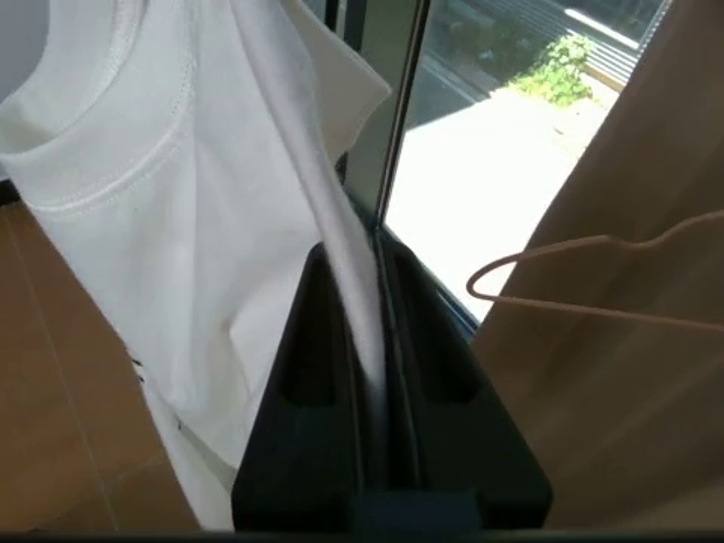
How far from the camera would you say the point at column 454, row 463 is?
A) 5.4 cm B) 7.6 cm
B)
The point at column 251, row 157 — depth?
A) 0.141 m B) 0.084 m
A)
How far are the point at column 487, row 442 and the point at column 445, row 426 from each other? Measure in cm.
0.7 cm
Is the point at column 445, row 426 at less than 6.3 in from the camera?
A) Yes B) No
A)
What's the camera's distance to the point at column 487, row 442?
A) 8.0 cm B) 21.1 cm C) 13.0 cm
A)
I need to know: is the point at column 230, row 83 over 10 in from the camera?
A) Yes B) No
B)
